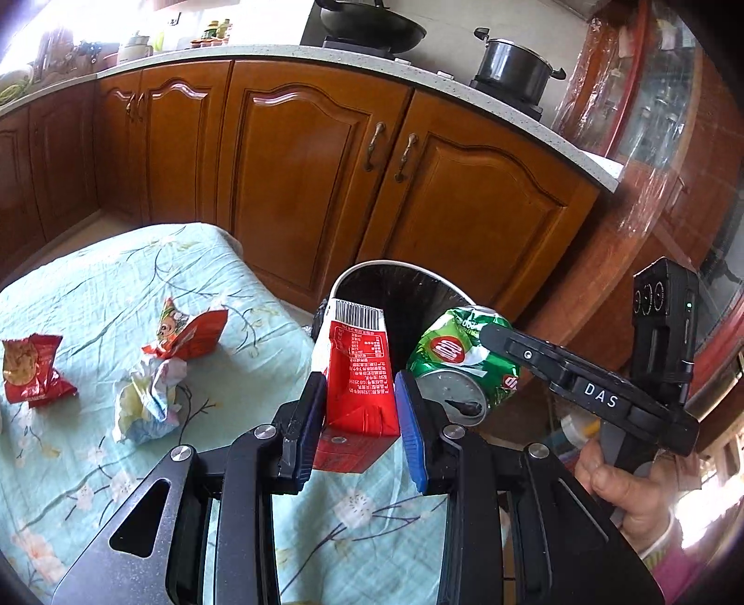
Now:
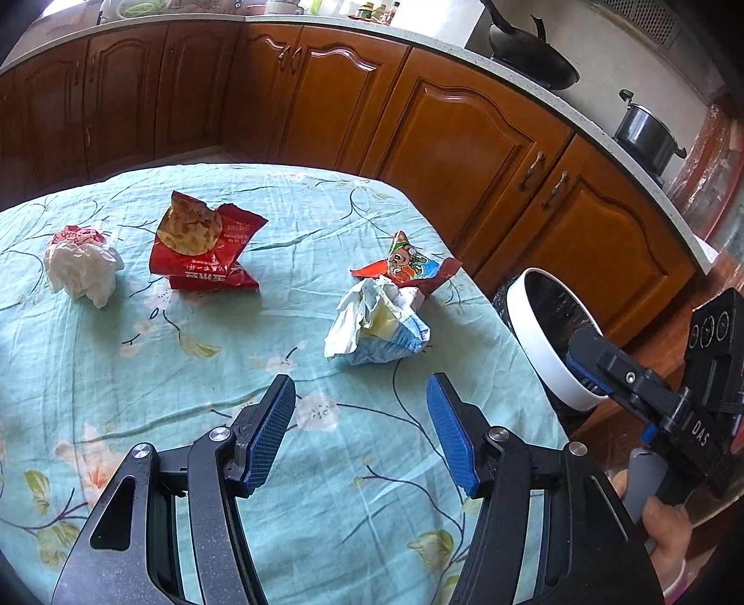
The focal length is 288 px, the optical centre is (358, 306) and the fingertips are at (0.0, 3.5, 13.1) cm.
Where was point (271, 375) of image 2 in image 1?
[91, 463]
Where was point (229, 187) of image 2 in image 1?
[59, 292]
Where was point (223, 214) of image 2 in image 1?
[34, 342]
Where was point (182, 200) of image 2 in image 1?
[8, 343]
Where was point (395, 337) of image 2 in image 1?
[151, 418]
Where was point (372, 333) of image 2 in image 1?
[137, 416]
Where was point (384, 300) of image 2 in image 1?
[134, 386]
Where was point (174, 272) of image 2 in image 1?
[20, 400]
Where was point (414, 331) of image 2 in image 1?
[154, 412]
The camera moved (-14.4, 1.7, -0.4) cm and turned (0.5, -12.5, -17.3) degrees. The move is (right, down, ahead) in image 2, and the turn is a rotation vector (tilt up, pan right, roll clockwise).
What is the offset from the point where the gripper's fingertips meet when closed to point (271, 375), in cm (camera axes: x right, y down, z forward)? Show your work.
Same point in image 1: (91, 463)
Lens distortion: too large to triangulate
Depth: about 16.4 cm
Right of the camera: about -5.2 cm
Down from the camera: about 4.2 cm
Offset = (right, down, depth) - fingertips = (-5.2, 4.2, 16.4) - (0.0, 3.5, 13.1) = (-5.2, 0.7, 3.3) cm
Would closing now pinch that exact spot? no
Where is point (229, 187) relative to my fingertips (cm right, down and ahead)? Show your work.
Same point in image 1: (59, 292)
Lens distortion: too large to triangulate
Depth: about 27.2 cm
Right of the camera: about -14.0 cm
Down from the camera: about -12.9 cm
Offset = (right, down, depth) - fingertips = (-14.0, -12.9, 27.2) - (0.0, 3.5, 13.1) = (-14.0, -16.4, 14.1) cm
Would closing now pinch that exact spot? no
